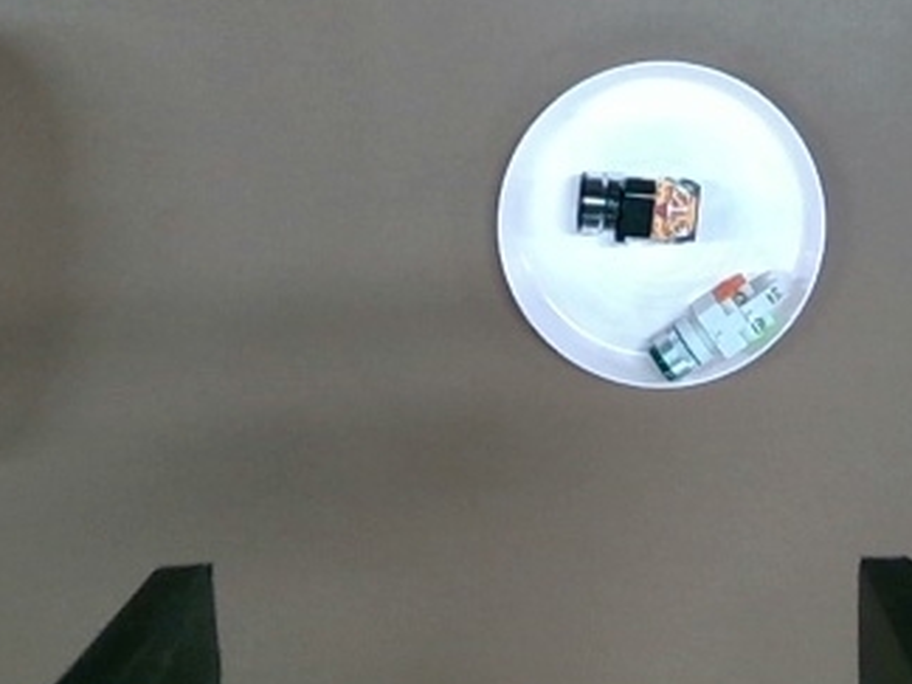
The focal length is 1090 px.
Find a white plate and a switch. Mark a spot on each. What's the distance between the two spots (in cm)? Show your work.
White plate: at (575, 291), depth: about 63.0 cm
Switch: at (637, 209), depth: about 60.3 cm
Difference in the image plane: about 5.9 cm
Depth difference = 63.0 - 60.3 = 2.7 cm
Total distance = sqrt(difference in the image plane^2 + depth difference^2) = sqrt(5.9^2 + 2.7^2) = 6.5 cm
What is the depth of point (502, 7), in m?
0.625
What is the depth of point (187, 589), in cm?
14.3
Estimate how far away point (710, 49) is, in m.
0.626
